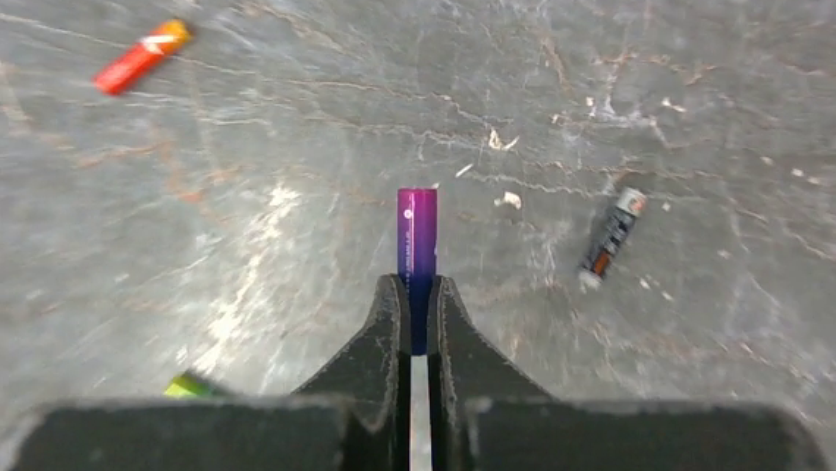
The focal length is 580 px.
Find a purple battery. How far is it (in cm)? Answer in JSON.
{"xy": [417, 203], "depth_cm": 14.3}
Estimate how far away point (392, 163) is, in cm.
23.8
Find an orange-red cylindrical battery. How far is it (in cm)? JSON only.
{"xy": [172, 34], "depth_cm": 23.2}
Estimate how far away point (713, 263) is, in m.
0.23
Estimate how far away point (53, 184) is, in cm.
24.2
